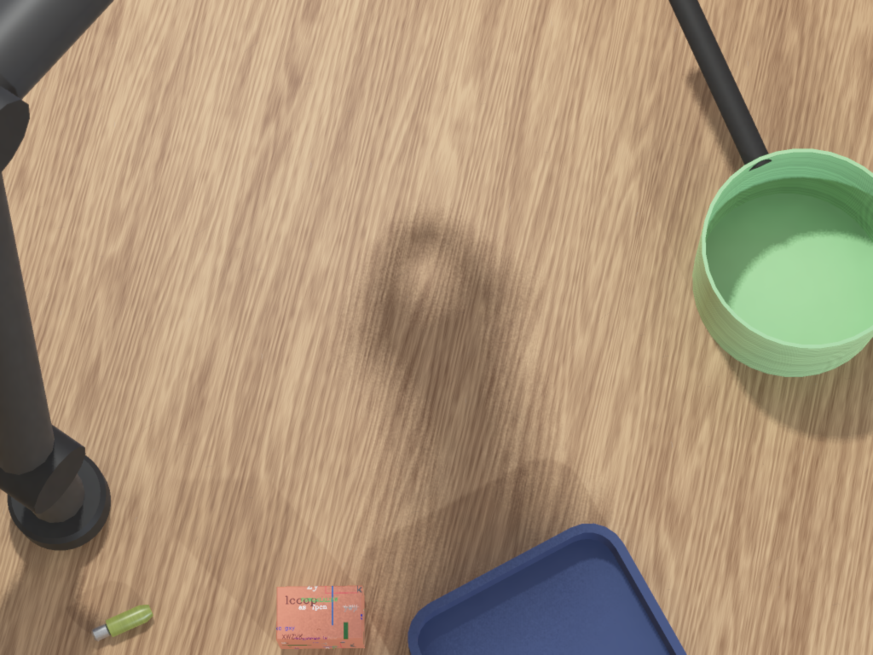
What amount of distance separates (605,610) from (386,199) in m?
0.397

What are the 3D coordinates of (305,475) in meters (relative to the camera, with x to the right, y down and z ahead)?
(-0.108, 0.122, 1.819)

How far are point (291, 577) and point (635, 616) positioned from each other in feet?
0.920

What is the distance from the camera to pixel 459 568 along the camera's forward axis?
1796mm

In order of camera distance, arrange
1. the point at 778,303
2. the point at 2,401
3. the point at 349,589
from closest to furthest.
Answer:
the point at 2,401
the point at 349,589
the point at 778,303

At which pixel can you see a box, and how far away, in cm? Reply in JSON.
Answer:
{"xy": [320, 617], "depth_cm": 173.5}

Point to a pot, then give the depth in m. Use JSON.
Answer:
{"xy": [781, 240], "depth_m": 1.872}

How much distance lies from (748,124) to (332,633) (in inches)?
20.94

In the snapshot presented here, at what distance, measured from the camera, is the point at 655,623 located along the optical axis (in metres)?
1.767

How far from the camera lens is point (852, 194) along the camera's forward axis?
1.843m

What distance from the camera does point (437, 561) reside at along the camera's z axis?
1798mm

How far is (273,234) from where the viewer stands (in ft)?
6.166

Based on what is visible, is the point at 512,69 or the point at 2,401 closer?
the point at 2,401

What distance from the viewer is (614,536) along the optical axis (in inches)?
69.80

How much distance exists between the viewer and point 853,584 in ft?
5.876

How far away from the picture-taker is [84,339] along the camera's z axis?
1.853 meters

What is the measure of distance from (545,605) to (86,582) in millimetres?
374

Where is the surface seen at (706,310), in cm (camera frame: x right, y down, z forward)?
(22.3, -1.4, 182.2)

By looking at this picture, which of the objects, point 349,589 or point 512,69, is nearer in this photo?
point 349,589
